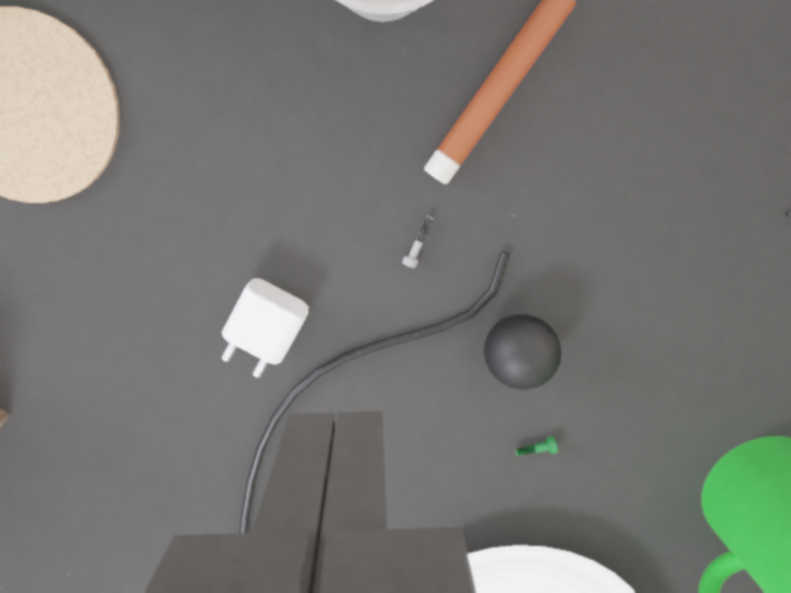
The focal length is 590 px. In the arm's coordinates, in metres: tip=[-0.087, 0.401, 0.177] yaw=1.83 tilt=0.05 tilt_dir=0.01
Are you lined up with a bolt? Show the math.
Bolt: pixel (415, 249)
Where the gripper would land: (362, 260)
Gap right in the image ≈ 0.029 m
Gap up in the image ≈ 0.007 m
Image right, in the arm's axes = (cos(yaw), sin(yaw)) = (cos(1.83), sin(1.83)) = (-0.256, 0.967)
Image up, in the arm's axes = (-sin(yaw), cos(yaw)) = (-0.967, -0.256)
Move = gap right * image right + gap up * image up = 0.029 * (-0.256, 0.967) + 0.007 * (-0.967, -0.256) = (-0.014, 0.026) m
Goal = tip + move = (-0.087, 0.401) + (-0.014, 0.026) = (-0.101, 0.427) m
Length of the move = sqrt((-0.014)^2 + 0.026^2) = 0.030 m
Lined up (within 0.02 m)? 0.030 >= 0.02, so no
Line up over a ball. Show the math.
Ball: pixel (522, 351)
Where the gripper would land: (362, 260)
Gap right in the image ≈ 0.079 m
Gap up in the image ≈ -0.039 m
Image right, in the arm's axes = (cos(yaw), sin(yaw)) = (cos(1.83), sin(1.83)) = (-0.256, 0.967)
Image up, in the arm's axes = (-sin(yaw), cos(yaw)) = (-0.967, -0.256)
Move = gap right * image right + gap up * image up = 0.079 * (-0.256, 0.967) + (-0.039) * (-0.967, -0.256) = (0.017, 0.086) m
Goal = tip + move = (-0.087, 0.401) + (0.017, 0.086) = (-0.070, 0.487) m
Length of the move = sqrt(0.017^2 + 0.086^2) = 0.088 m
Already lined up (within 0.02 m)? 0.088 >= 0.02, so no
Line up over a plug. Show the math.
Plug: pixel (264, 324)
Where the gripper would land: (362, 260)
Gap right in the image ≈ -0.050 m
Gap up in the image ≈ -0.026 m
Image right, in the arm's axes = (cos(yaw), sin(yaw)) = (cos(1.83), sin(1.83)) = (-0.256, 0.967)
Image up, in the arm's axes = (-sin(yaw), cos(yaw)) = (-0.967, -0.256)
Move = gap right * image right + gap up * image up = -0.050 * (-0.256, 0.967) + (-0.026) * (-0.967, -0.256) = (0.038, -0.042) m
Goal = tip + move = (-0.087, 0.401) + (0.038, -0.042) = (-0.049, 0.359) m
Length of the move = sqrt(0.038^2 + (-0.042)^2) = 0.057 m
Already lined up (within 0.02 m)? 0.057 >= 0.02, so no
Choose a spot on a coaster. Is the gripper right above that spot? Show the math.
Coaster: pixel (29, 105)
Where the gripper would land: (362, 260)
Gap right in the image ≈ -0.165 m
Gap up in the image ≈ 0.086 m
Image right, in the arm's axes = (cos(yaw), sin(yaw)) = (cos(1.83), sin(1.83)) = (-0.256, 0.967)
Image up, in the arm's axes = (-sin(yaw), cos(yaw)) = (-0.967, -0.256)
Move = gap right * image right + gap up * image up = -0.165 * (-0.256, 0.967) + 0.086 * (-0.967, -0.256) = (-0.041, -0.182) m
Goal = tip + move = (-0.087, 0.401) + (-0.041, -0.182) = (-0.128, 0.219) m
Length of the move = sqrt((-0.041)^2 + (-0.182)^2) = 0.187 m
Lined up (within 0.02 m)? 0.187 >= 0.02, so no
